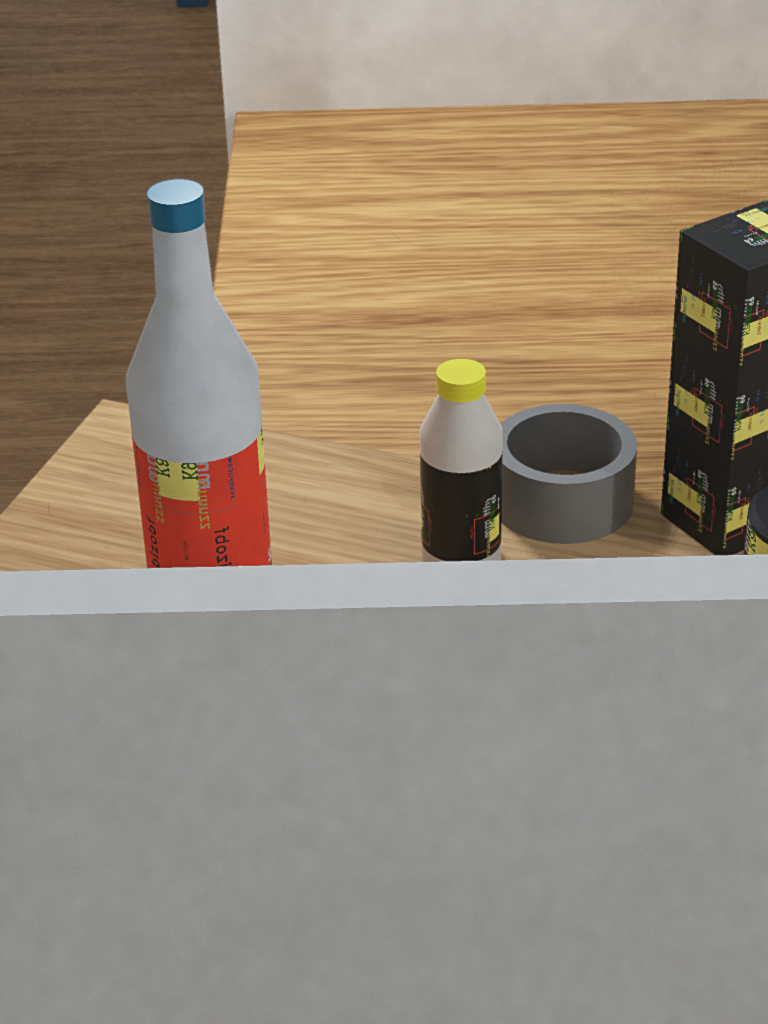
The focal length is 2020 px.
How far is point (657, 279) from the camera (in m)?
1.62
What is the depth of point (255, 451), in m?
1.17
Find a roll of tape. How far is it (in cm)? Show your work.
Pixel: (567, 496)
Edge pixels: (502, 474), (635, 474)
Size in the image = 635 - 502 = 133 px
Actual size: about 8.8 cm
Depth = focal length * actual size / size in the image = 2020 * 8.8 / 133 = 133.7 cm
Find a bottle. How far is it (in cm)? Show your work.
Pixel: (195, 406)
Edge pixels: (126, 379), (257, 370)
Size in the image = sqrt((257 - 126)^2 + (379 - 370)^2) = 131 px
Actual size: about 7.4 cm
Depth = focal length * actual size / size in the image = 2020 * 7.4 / 131 = 114.1 cm
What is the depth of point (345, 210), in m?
1.73
